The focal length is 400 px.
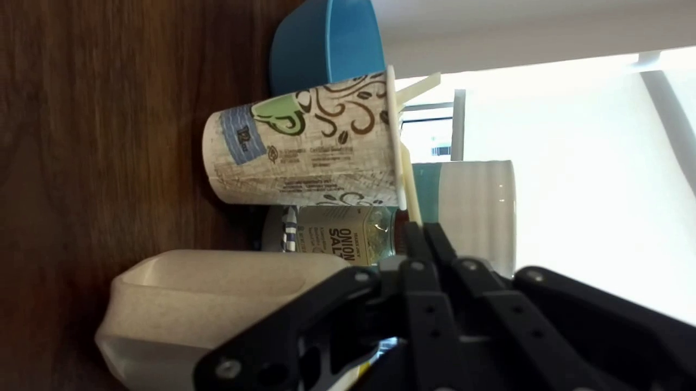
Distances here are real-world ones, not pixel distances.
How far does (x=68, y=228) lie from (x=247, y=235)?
0.135 metres

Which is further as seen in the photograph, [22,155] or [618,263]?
[618,263]

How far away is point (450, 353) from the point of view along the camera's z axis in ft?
0.267

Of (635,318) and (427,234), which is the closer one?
(635,318)

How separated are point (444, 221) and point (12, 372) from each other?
0.330 meters

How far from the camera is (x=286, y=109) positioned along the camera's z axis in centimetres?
21.1

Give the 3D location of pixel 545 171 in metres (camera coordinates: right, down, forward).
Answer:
(0.619, -0.087, 1.271)

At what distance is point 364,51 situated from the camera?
1.383 feet

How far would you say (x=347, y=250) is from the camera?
33.9 centimetres

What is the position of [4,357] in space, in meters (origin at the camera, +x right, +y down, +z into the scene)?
(-0.131, 0.060, 0.151)

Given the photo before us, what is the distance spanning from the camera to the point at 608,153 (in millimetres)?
1221

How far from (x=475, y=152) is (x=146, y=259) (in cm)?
133.2

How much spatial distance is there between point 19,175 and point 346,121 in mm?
136

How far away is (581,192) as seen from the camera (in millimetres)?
1191

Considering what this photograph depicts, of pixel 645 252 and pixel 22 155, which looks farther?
pixel 645 252

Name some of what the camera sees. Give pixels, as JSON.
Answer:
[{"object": "slim cream slanting utensil", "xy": [411, 187]}, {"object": "slim cream leaning utensil", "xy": [419, 88]}]

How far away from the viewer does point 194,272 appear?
0.195m

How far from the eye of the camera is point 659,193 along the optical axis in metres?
1.099
